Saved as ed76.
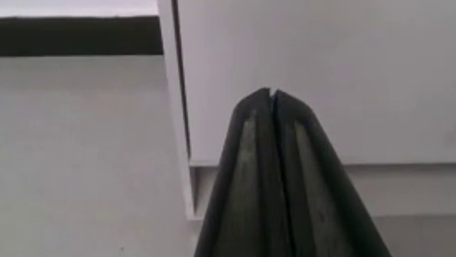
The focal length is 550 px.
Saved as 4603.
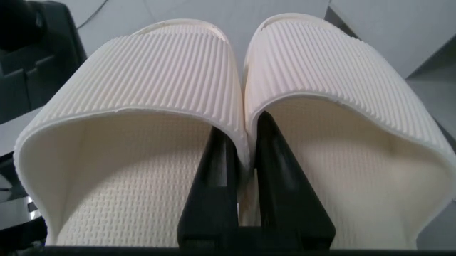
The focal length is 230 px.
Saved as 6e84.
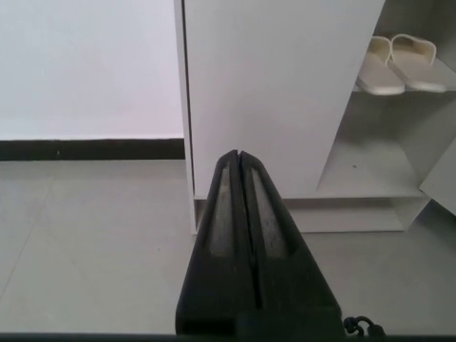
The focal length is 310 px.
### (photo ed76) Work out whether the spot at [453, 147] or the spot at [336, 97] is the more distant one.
the spot at [453, 147]

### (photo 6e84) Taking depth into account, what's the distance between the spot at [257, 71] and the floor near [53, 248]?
51.1 centimeters

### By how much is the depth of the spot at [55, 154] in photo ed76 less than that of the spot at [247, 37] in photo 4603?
10.3 centimeters

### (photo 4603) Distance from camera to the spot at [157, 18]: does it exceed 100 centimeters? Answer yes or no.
no

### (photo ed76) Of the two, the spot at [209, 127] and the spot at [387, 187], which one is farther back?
the spot at [387, 187]

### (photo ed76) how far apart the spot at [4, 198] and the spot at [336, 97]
37.4 centimeters

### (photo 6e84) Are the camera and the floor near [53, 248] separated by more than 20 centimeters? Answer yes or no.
yes

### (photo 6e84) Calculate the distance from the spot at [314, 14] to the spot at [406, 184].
38.1 centimeters

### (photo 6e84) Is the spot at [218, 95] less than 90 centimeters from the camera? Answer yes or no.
yes

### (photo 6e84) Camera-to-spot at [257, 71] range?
38.7 centimeters

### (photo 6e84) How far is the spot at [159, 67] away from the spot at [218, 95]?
27.0 centimeters

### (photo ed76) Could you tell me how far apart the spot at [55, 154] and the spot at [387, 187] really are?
36.4 centimeters

